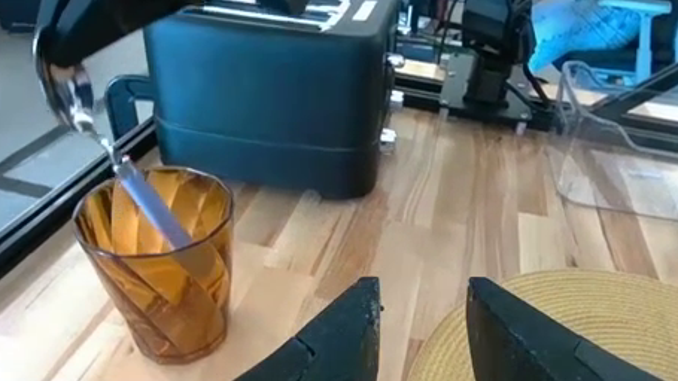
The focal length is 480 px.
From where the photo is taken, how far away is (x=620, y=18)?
174.4 cm

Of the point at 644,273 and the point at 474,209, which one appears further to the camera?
the point at 474,209

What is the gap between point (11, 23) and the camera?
3202 millimetres

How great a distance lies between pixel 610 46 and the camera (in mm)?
1813

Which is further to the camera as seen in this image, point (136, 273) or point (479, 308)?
point (136, 273)

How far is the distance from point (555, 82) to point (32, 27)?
11.385ft

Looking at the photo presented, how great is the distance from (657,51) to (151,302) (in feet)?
6.74

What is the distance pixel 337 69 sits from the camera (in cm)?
43.1

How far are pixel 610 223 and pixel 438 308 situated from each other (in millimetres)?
244

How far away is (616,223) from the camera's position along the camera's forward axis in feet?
1.63

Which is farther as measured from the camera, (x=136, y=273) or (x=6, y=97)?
(x=6, y=97)

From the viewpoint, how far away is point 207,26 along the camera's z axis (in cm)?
43.5

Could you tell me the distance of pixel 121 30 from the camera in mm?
265

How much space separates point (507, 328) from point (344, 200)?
1.435 feet

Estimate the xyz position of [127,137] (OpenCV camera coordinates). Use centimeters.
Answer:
(-23.3, -5.8, 56.3)

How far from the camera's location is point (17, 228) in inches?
17.17

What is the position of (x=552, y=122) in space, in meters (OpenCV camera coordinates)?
(0.300, -0.096, 0.657)

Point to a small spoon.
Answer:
(130, 188)
